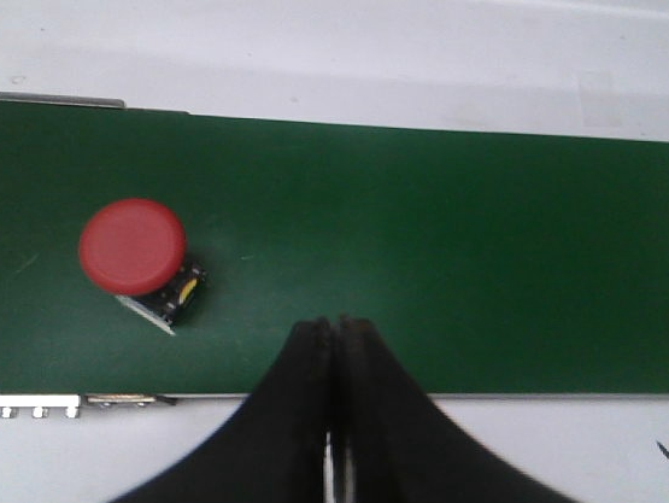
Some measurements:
In this image, the depth of point <40, 474> is roughly 32.6 cm.
Given point <543, 331> and point <627, 135>, the farther one from the lens is point <627, 135>.
The camera sees point <533, 220> at a depth of 32.8 cm.
